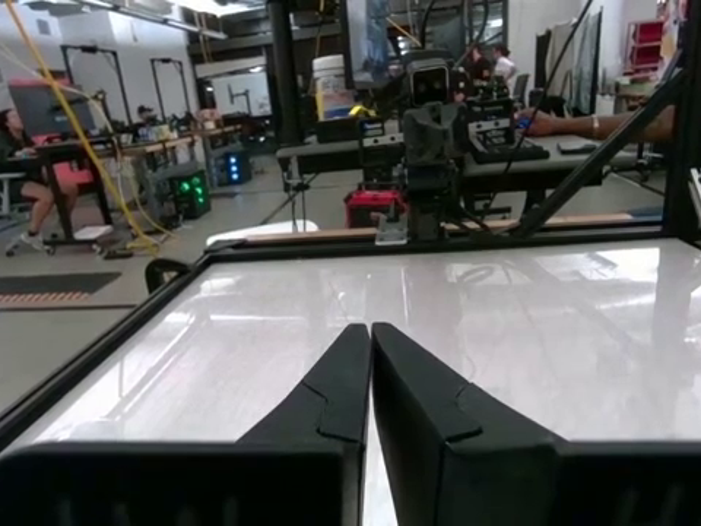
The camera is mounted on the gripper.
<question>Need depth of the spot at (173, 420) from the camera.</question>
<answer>Around 16 in.</answer>
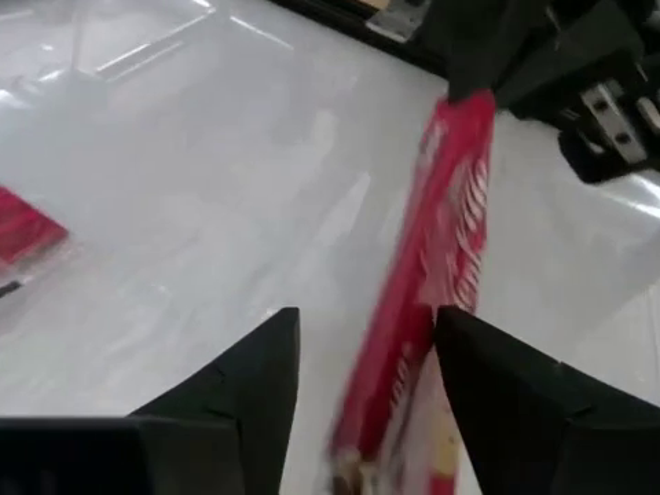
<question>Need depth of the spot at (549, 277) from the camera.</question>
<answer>Around 13 in.</answer>
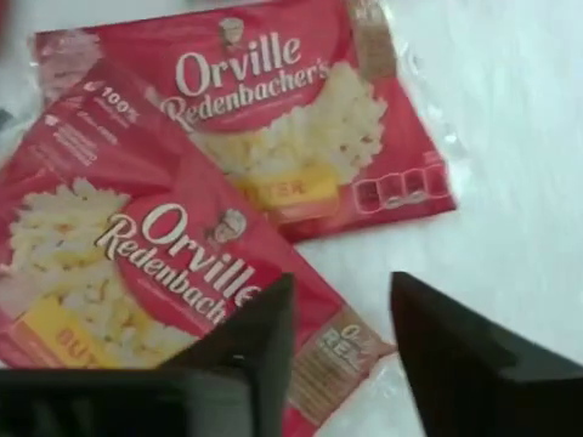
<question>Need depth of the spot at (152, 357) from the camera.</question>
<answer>Around 5 in.</answer>
